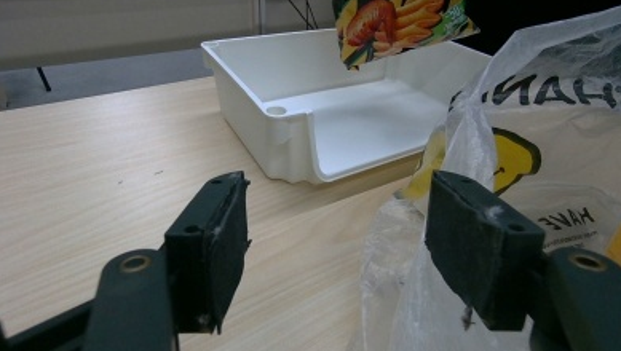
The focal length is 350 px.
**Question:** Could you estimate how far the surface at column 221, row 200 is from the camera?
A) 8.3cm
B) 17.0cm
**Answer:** A

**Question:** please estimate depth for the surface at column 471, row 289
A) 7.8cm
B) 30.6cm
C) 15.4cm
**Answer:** A

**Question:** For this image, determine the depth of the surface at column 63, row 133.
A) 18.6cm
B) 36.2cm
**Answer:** B

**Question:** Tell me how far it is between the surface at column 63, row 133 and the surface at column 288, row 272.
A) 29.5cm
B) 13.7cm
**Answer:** A

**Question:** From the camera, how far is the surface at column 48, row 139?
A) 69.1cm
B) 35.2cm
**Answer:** B

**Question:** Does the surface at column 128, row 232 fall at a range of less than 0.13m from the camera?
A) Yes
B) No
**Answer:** B

